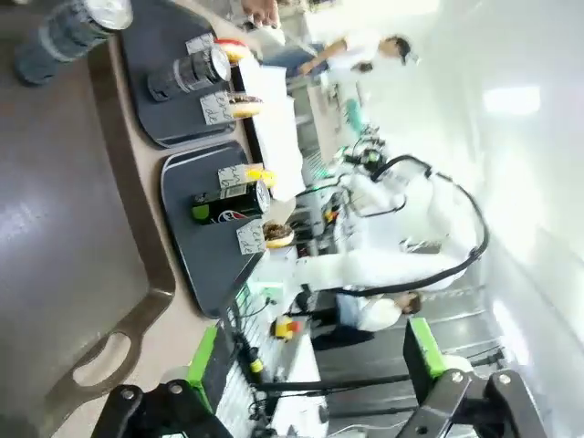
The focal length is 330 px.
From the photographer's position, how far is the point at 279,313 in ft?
3.904

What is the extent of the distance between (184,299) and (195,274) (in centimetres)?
4.7

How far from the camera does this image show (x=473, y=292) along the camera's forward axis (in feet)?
12.332

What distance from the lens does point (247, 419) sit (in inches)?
34.37

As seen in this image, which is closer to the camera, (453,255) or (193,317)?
(193,317)

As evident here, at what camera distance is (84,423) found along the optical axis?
0.228 meters

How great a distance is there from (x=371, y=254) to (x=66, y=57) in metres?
0.947

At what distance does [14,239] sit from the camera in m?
0.197

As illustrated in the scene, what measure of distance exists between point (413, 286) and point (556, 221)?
1952 millimetres

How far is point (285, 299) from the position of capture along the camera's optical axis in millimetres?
1140

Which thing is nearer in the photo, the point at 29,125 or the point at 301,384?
the point at 29,125

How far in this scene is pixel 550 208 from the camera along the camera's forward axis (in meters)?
2.048

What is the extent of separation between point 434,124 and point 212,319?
4173 millimetres

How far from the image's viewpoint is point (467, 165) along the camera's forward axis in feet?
11.160

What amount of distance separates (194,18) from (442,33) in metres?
3.747

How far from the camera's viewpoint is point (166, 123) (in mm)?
443

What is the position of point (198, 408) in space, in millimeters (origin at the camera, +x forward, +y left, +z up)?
(85, 30, -51)

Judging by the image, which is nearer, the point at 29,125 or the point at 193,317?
the point at 29,125

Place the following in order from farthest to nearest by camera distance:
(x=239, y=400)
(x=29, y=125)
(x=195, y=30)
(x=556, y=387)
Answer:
(x=556, y=387)
(x=239, y=400)
(x=195, y=30)
(x=29, y=125)

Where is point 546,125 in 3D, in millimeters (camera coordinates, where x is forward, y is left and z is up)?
(1907, -1880, 839)

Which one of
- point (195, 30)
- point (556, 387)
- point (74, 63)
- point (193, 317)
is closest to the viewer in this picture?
point (74, 63)

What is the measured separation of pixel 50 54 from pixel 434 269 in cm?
99.5

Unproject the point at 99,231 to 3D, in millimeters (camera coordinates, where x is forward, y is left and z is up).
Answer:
(301, 207, 5)
